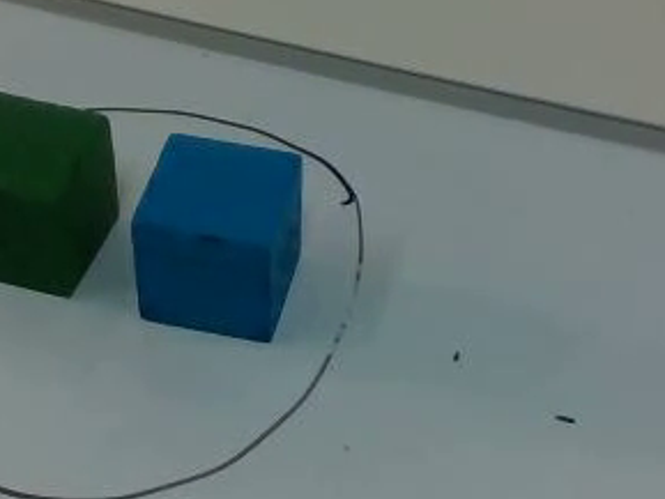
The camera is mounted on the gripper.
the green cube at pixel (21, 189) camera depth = 48 cm
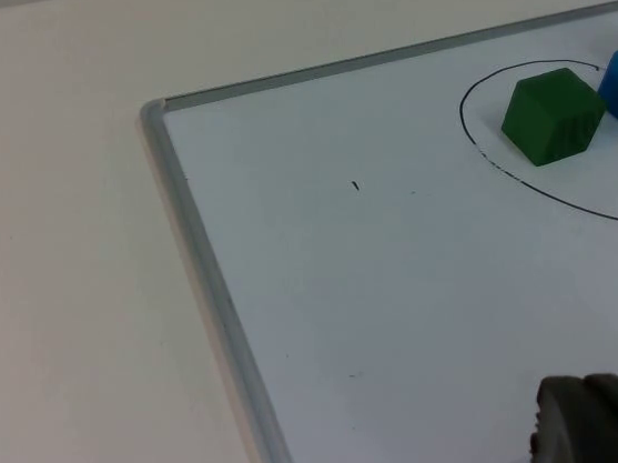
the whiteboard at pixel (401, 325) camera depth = 44 cm
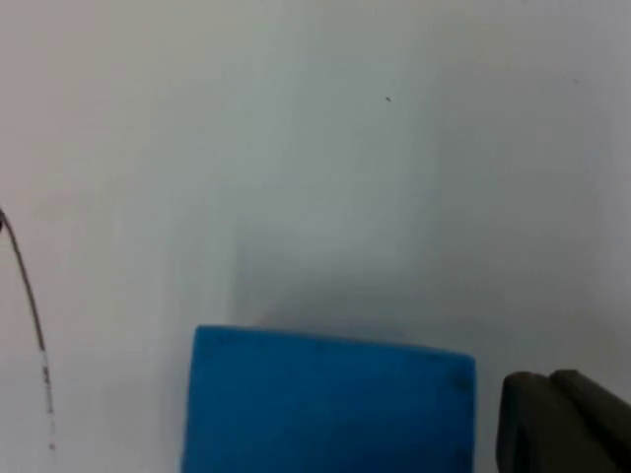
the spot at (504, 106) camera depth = 16 cm
